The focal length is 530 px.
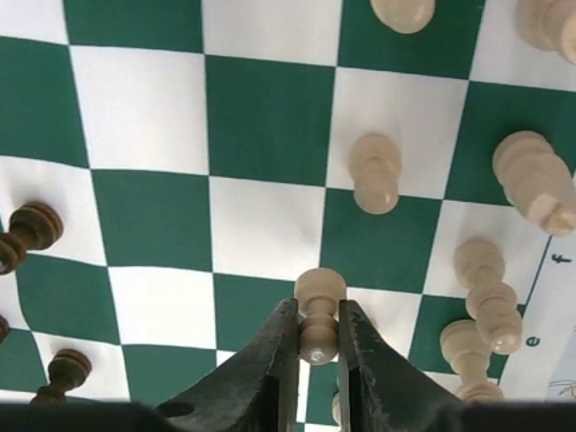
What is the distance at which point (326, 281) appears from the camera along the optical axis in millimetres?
152

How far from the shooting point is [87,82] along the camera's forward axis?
0.518ft

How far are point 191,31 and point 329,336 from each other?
91 mm

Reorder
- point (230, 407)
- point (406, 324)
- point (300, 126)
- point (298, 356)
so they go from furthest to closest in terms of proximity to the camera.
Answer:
point (406, 324) > point (300, 126) > point (298, 356) > point (230, 407)

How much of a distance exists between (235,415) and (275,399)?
14 mm

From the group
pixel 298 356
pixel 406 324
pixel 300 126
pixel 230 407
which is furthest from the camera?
pixel 406 324

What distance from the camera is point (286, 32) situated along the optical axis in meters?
0.145

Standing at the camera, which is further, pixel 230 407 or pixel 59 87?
pixel 59 87

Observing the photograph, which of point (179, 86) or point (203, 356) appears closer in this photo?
point (179, 86)

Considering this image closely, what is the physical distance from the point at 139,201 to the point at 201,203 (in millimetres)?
20

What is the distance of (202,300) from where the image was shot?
19.3cm

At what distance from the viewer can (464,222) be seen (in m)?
0.165

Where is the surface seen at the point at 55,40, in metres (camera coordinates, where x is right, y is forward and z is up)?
(-0.065, 0.153, 0.049)

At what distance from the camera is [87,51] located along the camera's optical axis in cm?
15.3

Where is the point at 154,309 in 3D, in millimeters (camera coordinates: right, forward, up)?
(-50, 197, -35)

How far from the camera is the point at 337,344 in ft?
0.452

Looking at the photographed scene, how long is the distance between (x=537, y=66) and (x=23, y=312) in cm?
19.7

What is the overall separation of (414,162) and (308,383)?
0.102 meters

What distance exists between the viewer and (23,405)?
3.5cm

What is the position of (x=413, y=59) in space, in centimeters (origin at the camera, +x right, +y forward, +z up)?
(3.5, 14.4, 4.3)

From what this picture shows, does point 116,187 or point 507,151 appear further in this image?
point 116,187

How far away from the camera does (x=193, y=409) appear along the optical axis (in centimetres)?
7.5

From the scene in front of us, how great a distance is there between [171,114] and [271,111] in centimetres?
3.0
